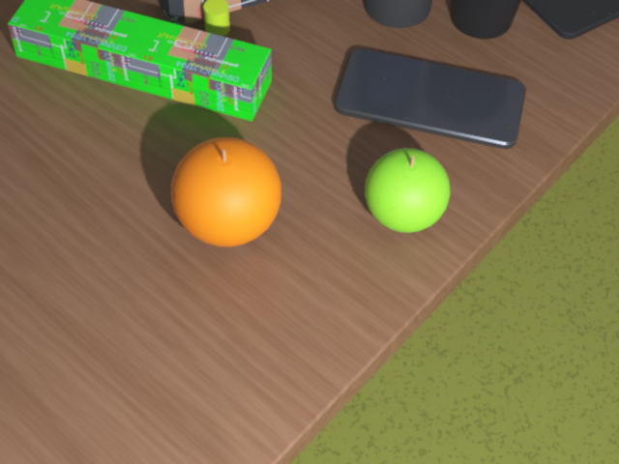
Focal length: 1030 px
### between pixel (199, 193) and the phone located at (431, 98) which is further from camera
The phone located at (431, 98)

### What's the distance to the cylinder located at (217, 16) from the camera position?
34.0 inches

### Give me the direct distance from the box located at (144, 54) to pixel (235, 7).
4.7 inches

### What is the true 3D distance from the cylinder located at (217, 16) to the phone located at (431, 98)?
7.5 inches

### From the camera, how far is the box located at (144, 54)?
32.1 inches

